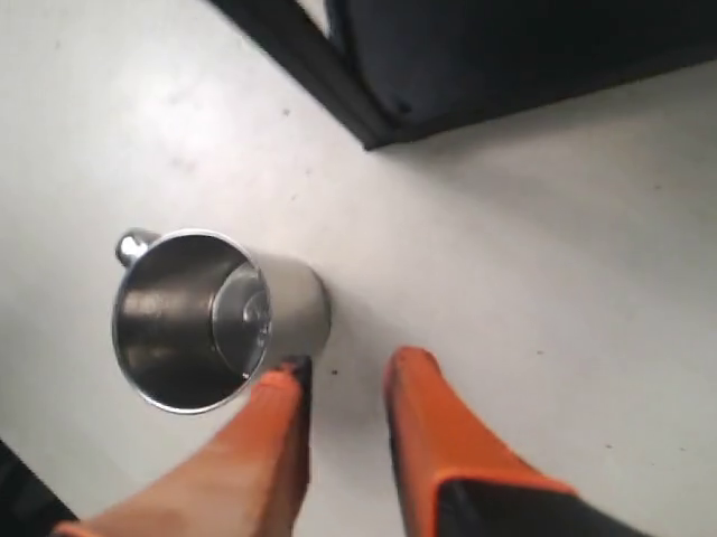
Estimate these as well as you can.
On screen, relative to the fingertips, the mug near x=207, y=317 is higher.
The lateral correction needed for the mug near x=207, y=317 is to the left.
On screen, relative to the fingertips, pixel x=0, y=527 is lower.
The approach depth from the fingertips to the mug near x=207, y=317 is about 185 millimeters.
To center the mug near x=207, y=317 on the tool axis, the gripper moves 84 millimeters left and 78 millimeters down.
